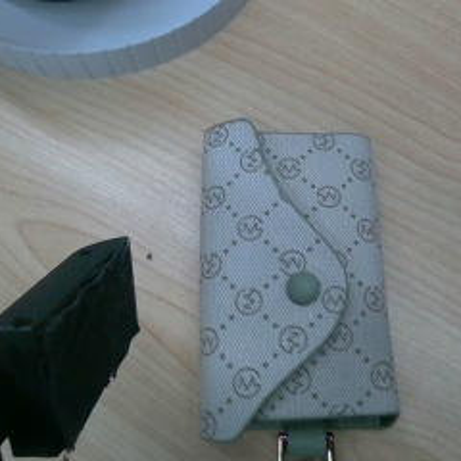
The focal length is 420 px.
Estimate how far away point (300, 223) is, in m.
0.139
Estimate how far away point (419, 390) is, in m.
0.148
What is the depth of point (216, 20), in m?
0.186
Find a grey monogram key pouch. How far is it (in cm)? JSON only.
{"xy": [294, 331], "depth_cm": 12.8}
